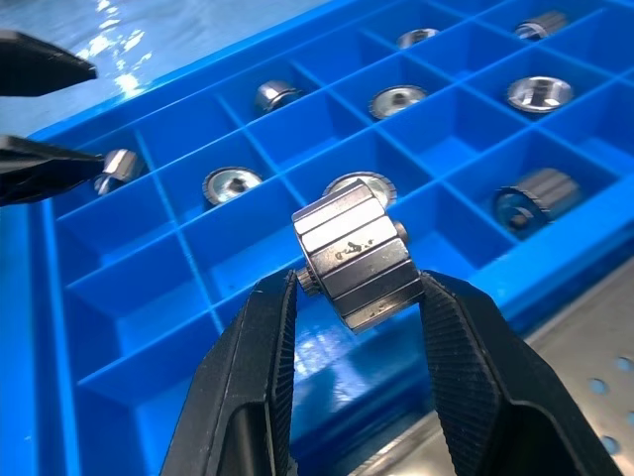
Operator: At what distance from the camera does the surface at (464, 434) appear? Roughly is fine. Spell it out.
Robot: Seven centimetres.
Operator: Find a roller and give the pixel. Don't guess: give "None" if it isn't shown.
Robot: (356, 260)
